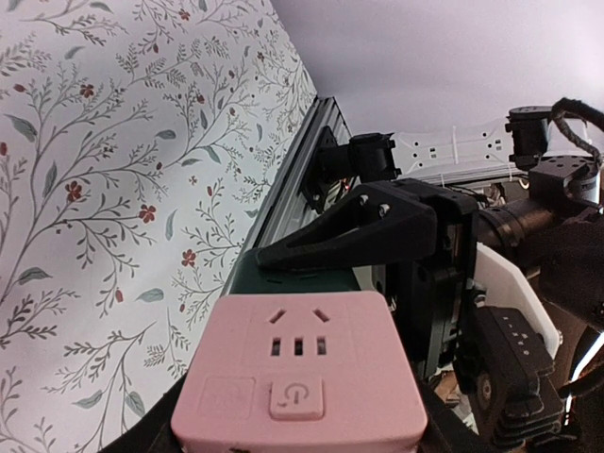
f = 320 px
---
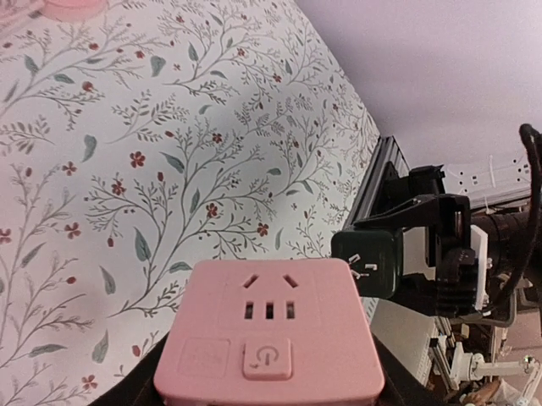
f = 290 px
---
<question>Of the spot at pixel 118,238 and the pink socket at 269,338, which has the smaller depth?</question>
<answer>The pink socket at 269,338</answer>
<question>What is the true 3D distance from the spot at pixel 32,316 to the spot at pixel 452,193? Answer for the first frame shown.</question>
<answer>27.3 cm</answer>
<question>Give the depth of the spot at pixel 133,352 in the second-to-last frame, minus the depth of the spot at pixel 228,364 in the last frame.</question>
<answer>16.7 cm</answer>
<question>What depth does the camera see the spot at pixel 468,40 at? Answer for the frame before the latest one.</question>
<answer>52.2 cm</answer>
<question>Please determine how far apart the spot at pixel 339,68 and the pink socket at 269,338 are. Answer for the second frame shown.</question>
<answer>66.5 cm</answer>
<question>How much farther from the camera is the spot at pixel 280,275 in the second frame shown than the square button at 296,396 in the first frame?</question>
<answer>3.2 cm</answer>
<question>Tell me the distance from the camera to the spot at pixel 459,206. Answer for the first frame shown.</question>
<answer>13.3 cm</answer>
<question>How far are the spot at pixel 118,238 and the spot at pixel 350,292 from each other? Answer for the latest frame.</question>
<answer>21.5 cm</answer>
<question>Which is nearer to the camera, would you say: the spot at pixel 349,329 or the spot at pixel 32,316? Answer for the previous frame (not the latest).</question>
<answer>The spot at pixel 349,329</answer>
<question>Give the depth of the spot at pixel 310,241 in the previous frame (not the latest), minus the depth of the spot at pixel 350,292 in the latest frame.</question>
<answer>6.5 cm</answer>
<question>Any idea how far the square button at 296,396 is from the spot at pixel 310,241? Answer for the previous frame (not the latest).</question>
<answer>9.6 cm</answer>
